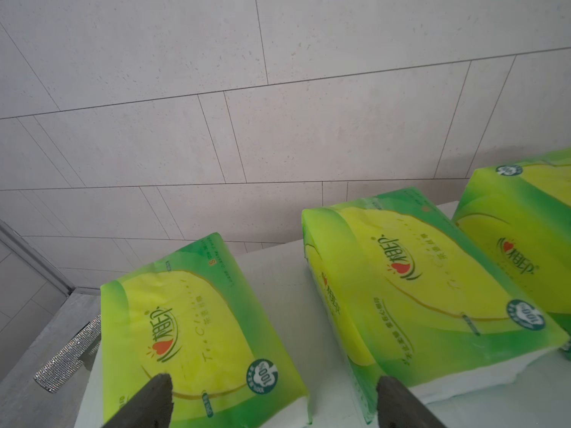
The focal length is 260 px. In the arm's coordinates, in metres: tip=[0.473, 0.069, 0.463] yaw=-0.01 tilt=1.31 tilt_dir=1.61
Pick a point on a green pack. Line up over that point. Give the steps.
Green pack: pixel (553, 212)
Going straight down, the gripper lands at: (289, 420)
Offset right in the image ≈ 0.181 m
Offset up in the image ≈ 0.103 m
Image right, in the arm's axes = (cos(yaw), sin(yaw)) = (cos(-0.01), sin(-0.01)) = (1.000, -0.010)
Image up, in the arm's axes = (-sin(yaw), cos(yaw)) = (0.010, 1.000)
Move = offset right · image right + offset up · image up = 0.181 · (1.000, -0.010) + 0.103 · (0.010, 1.000) = (0.182, 0.101) m
Target = tip + move = (0.473, 0.069) + (0.182, 0.101) = (0.655, 0.170) m
Length of the move = √(0.182² + 0.101²) = 0.208 m
Lined up already (within 0.02 m)? 0.208 ≥ 0.02, so no
